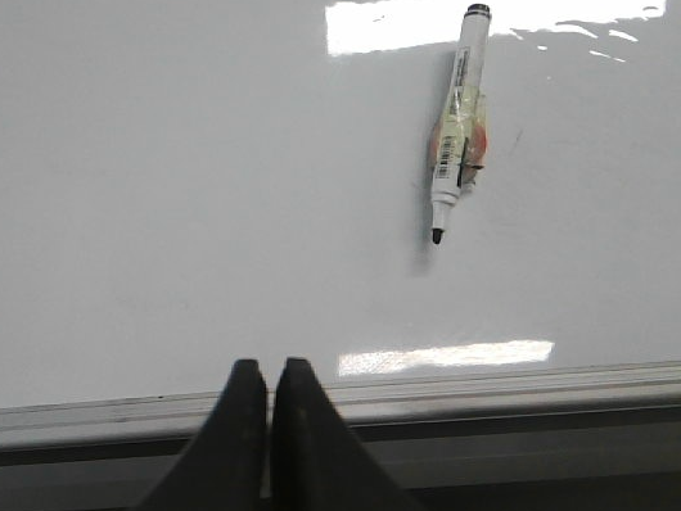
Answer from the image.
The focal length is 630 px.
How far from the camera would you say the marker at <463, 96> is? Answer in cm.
33.4 cm
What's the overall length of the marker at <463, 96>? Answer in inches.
5.3 in
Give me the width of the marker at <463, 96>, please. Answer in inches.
0.6 in
